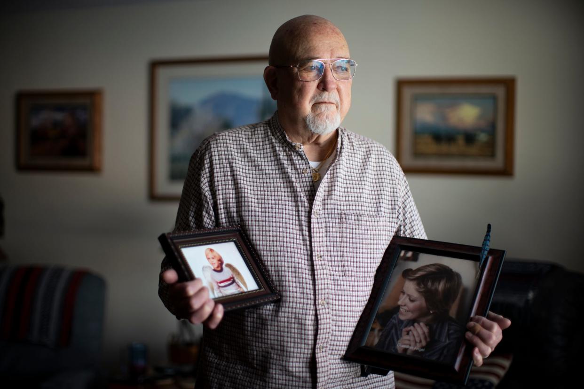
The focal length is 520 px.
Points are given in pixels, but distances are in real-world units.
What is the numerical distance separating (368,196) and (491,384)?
1557 mm

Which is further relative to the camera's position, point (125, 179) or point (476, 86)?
point (125, 179)

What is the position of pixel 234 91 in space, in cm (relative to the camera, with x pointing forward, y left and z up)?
(353, 39, 70)

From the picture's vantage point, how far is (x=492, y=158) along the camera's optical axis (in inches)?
125

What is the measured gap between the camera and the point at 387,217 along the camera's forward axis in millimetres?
1354

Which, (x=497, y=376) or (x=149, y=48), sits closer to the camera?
(x=497, y=376)

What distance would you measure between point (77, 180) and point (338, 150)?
2.98 metres

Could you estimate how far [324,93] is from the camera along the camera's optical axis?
130 centimetres

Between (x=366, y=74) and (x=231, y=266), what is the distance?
2420 mm

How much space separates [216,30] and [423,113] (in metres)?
1.50

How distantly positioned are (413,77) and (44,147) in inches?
106

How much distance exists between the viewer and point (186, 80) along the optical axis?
3598mm

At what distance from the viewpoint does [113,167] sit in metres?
3.75

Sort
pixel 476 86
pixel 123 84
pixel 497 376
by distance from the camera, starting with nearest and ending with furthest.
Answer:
pixel 497 376
pixel 476 86
pixel 123 84

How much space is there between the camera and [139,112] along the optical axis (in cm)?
370

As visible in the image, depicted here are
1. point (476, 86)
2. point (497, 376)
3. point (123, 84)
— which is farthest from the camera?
point (123, 84)

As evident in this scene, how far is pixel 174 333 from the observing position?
11.6 feet

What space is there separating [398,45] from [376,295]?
2386 millimetres

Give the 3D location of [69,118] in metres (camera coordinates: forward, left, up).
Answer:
(3.82, 1.63, 0.56)

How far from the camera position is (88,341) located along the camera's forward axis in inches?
125

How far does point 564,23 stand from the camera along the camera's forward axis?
307cm

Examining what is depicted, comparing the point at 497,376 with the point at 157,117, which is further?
the point at 157,117

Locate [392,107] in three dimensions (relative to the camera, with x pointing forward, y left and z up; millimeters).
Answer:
(3297, -637, 551)
